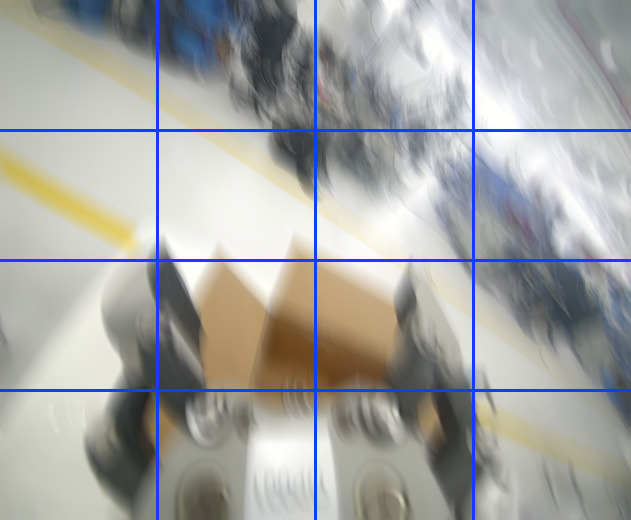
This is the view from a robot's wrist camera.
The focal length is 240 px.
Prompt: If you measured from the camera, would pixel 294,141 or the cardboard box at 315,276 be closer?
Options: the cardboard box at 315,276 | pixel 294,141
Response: the cardboard box at 315,276

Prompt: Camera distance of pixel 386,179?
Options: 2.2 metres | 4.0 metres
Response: 4.0 metres

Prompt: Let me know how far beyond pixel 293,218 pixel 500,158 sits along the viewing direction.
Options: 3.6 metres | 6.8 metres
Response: 3.6 metres

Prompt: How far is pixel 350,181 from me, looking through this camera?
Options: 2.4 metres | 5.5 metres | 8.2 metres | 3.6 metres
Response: 3.6 metres

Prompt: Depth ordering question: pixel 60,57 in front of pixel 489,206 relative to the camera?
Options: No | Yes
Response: Yes

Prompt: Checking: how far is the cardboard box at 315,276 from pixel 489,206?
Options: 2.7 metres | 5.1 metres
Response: 5.1 metres

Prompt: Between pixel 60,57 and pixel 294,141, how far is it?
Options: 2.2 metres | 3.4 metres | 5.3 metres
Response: 2.2 metres

